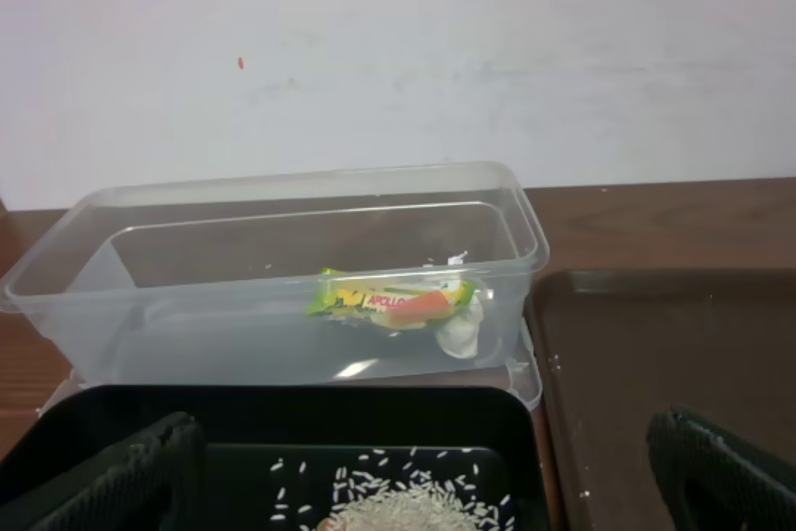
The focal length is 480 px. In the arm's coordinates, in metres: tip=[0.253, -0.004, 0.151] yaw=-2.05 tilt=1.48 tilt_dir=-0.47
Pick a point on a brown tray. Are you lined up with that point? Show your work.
Brown tray: pixel (749, 345)
Going straight down, the gripper lands: below the picture
Gap right in the picture: about 0.234 m
Gap up in the picture: about 0.204 m
Picture right, in the arm's axes = (cos(yaw), sin(yaw)) = (cos(-2.05), sin(-2.05)) = (-0.461, -0.887)
Picture up, in the arm's axes = (-sin(yaw), cos(yaw)) = (0.887, -0.461)
Move = gap right * picture right + gap up * picture up = 0.234 * (-0.461, -0.887) + 0.204 * (0.887, -0.461) = (0.073, -0.302) m
Goal = tip + move = (0.253, -0.004) + (0.073, -0.302) = (0.326, -0.306) m
Length of the move = sqrt(0.073^2 + (-0.302)^2) = 0.311 m
Lined up (within 0.02 m)? 0.311 >= 0.02, so no
